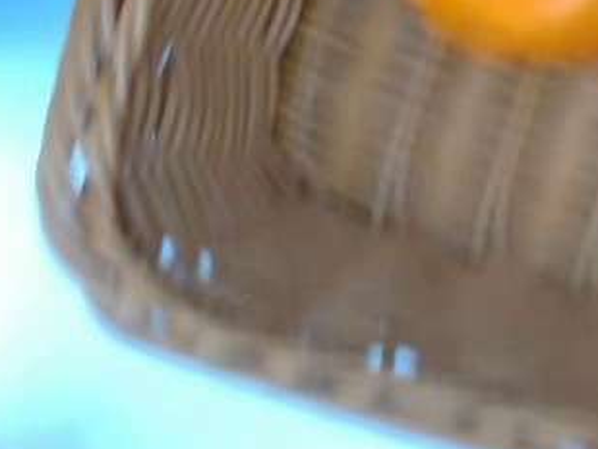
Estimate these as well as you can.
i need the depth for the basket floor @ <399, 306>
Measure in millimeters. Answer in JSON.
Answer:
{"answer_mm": 253}
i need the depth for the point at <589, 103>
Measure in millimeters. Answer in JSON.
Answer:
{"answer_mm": 285}
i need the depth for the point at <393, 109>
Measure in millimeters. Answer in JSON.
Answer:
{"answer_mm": 288}
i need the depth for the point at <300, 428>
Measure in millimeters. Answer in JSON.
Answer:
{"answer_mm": 284}
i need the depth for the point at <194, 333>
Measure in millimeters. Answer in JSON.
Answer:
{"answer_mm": 224}
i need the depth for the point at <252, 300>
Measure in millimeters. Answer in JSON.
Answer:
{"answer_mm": 236}
